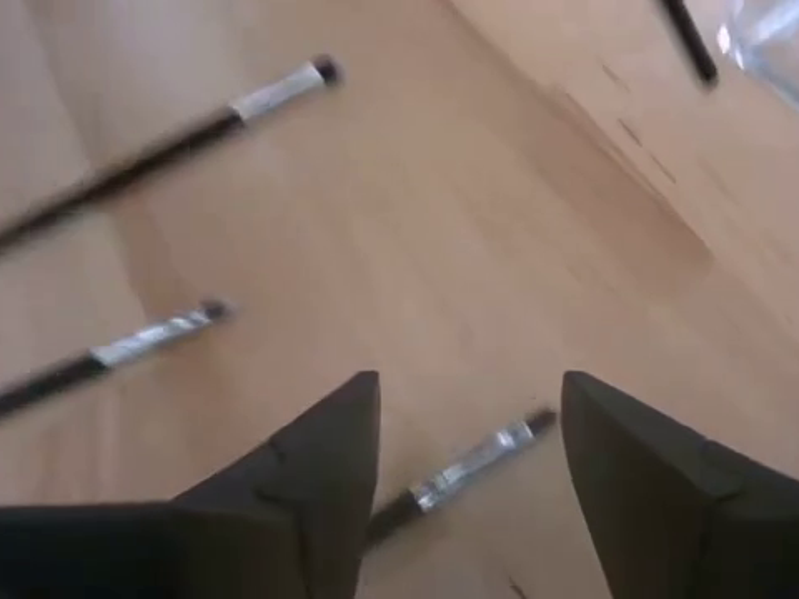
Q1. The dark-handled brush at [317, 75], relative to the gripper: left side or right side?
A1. Left

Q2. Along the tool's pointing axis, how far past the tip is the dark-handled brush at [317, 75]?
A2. 106 millimeters

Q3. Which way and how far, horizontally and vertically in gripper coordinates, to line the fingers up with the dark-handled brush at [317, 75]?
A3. Left: 48 millimeters, up: 64 millimeters

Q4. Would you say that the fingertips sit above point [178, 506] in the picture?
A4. Yes

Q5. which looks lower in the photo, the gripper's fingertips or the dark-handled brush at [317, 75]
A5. The gripper's fingertips

